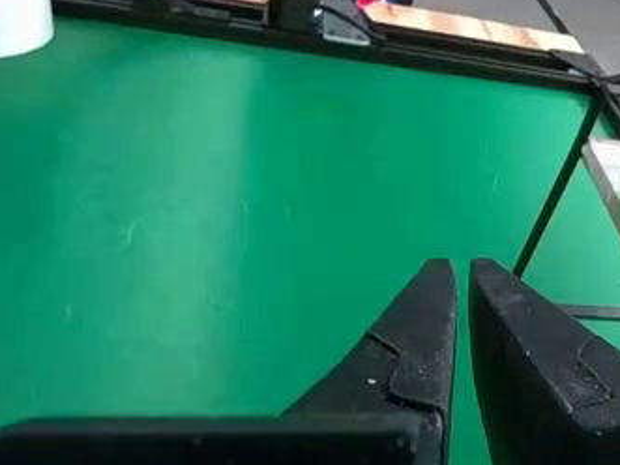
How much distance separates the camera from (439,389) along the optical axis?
0.208ft

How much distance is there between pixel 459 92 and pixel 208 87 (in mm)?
265

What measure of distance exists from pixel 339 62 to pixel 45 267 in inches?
14.93

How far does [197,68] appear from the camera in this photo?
24.06 inches

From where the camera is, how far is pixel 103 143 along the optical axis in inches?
19.83

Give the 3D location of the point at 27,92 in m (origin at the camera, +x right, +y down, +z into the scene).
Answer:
(-0.231, -0.117, 0.543)

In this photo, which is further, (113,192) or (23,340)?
(113,192)

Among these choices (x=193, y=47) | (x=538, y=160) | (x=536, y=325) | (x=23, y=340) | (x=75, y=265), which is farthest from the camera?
(x=193, y=47)

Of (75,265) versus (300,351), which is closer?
(300,351)

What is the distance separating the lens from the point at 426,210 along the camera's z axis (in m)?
0.490

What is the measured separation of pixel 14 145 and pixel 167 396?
253 mm

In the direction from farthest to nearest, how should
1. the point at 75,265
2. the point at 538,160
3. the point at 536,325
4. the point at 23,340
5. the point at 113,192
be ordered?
the point at 538,160 → the point at 113,192 → the point at 75,265 → the point at 23,340 → the point at 536,325

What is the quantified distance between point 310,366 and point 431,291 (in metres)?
0.291

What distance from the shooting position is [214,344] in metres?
0.377

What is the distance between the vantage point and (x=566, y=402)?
59 mm

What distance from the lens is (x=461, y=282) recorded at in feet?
1.396

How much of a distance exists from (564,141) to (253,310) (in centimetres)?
38.9

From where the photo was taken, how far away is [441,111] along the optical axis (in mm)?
613

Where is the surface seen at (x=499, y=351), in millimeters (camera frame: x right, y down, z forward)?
(25, 16, 80)

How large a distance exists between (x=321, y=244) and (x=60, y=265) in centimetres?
16.6

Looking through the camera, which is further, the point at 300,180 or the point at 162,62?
the point at 162,62

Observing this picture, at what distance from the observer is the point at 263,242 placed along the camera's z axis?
0.444m

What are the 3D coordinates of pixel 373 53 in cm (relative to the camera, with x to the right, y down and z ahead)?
(7.2, -20.0, 66.9)
